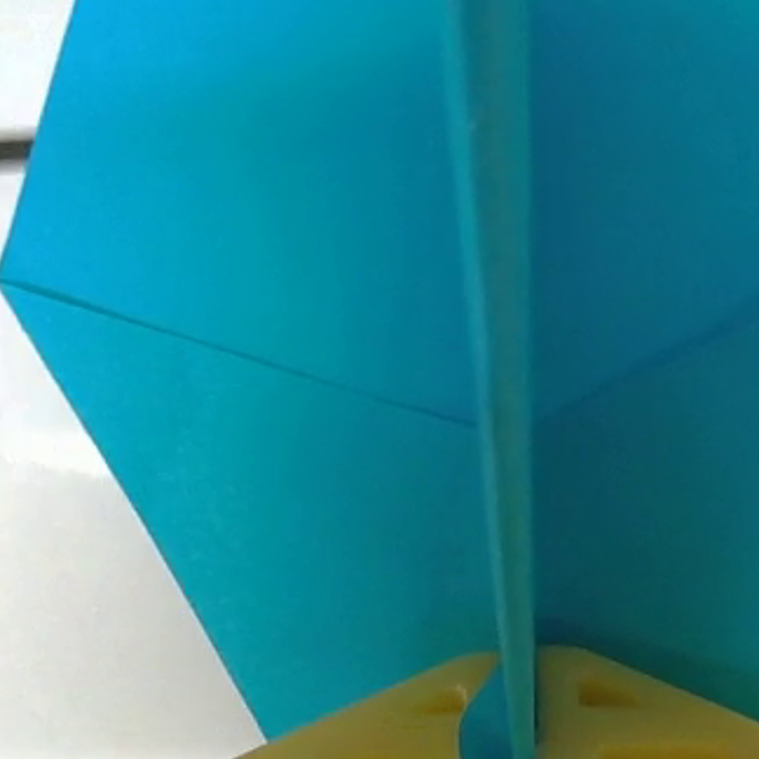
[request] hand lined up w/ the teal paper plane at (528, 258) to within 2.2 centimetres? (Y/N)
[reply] N
